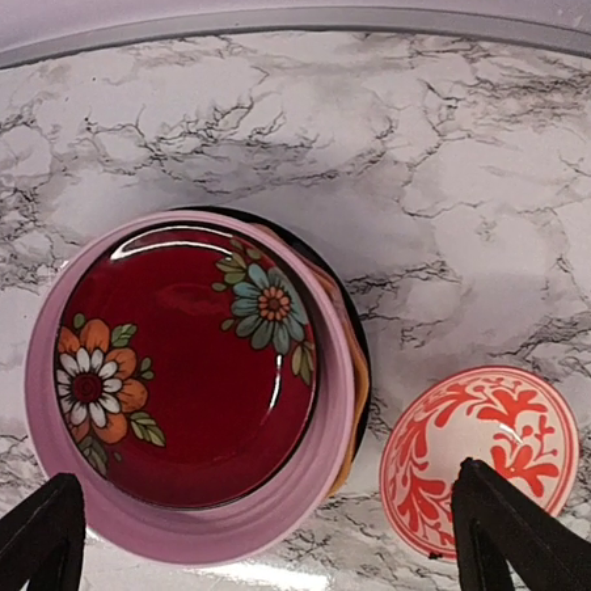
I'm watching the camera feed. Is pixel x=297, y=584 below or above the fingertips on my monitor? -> Below.
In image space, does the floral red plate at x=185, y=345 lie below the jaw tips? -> No.
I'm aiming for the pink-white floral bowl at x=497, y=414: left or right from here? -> Right.
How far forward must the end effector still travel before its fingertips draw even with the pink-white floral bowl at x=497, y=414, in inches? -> 4.5 inches.
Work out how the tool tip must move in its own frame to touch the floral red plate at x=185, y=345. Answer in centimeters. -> Left: 4.4 centimeters / down: 5.8 centimeters / forward: 14.2 centimeters.
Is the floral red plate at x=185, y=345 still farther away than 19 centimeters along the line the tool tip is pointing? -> No.
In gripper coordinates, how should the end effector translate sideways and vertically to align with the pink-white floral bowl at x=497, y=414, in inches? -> Right: 5.6 inches / down: 3.8 inches.
